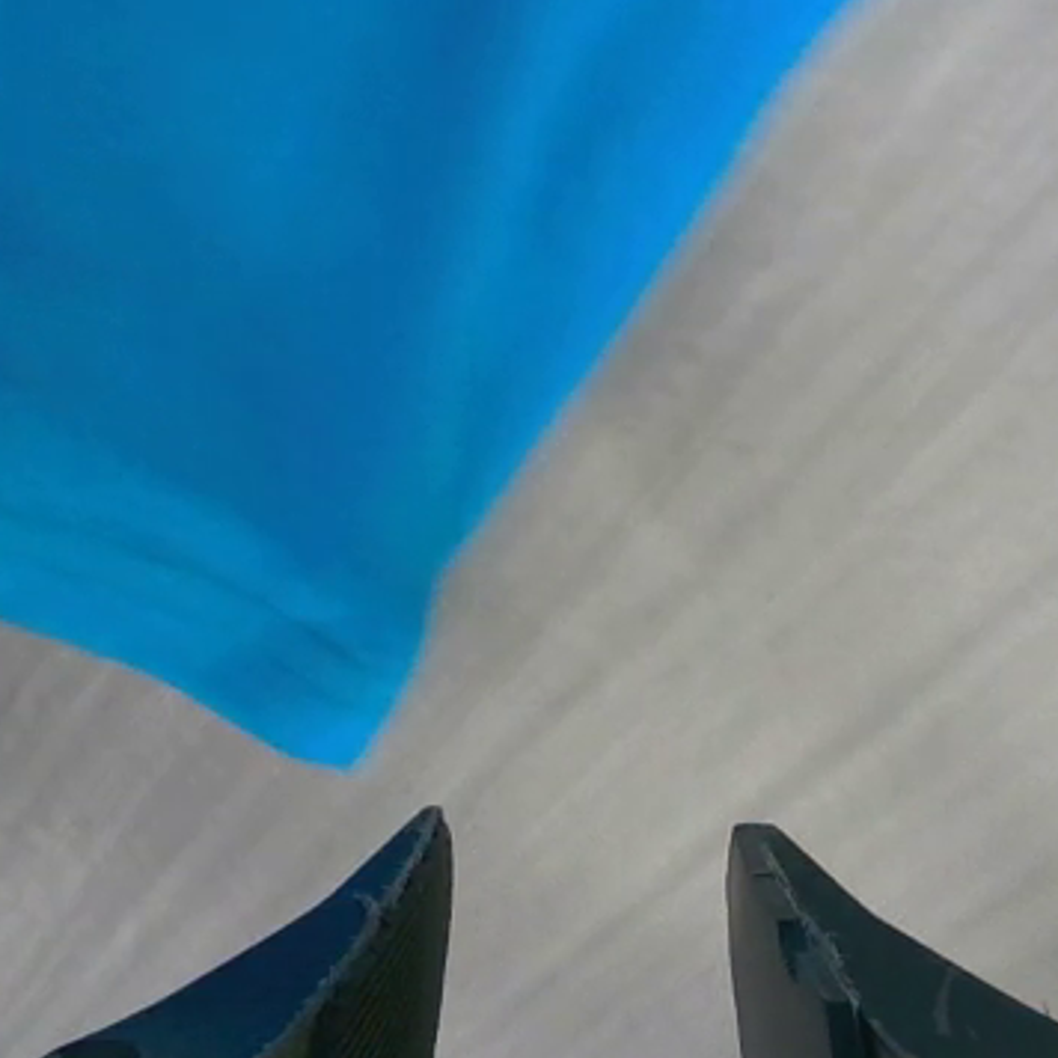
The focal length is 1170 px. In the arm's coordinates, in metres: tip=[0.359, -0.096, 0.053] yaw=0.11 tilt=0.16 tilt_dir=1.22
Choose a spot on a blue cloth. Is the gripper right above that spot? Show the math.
Blue cloth: at (129, 316)
Going straight down, the gripper lands at: (579, 629)
Offset right in the picture ≈ -0.052 m
Offset up in the picture ≈ 0.054 m
Picture right, in the arm's axes = (cos(yaw), sin(yaw)) = (cos(0.11), sin(0.11)) = (0.994, 0.110)
Picture up, in the arm's axes = (-sin(yaw), cos(yaw)) = (-0.110, 0.994)
Move = offset right * picture right + offset up * picture up = -0.052 * (0.994, 0.110) + 0.054 * (-0.110, 0.994) = (-0.058, 0.048) m
Goal = tip + move = (0.359, -0.096) + (-0.058, 0.048) = (0.301, -0.048) m
Length of the move = sqrt((-0.058)^2 + 0.048^2) = 0.075 m
Lined up (within 0.02 m)? 0.075 >= 0.02, so no
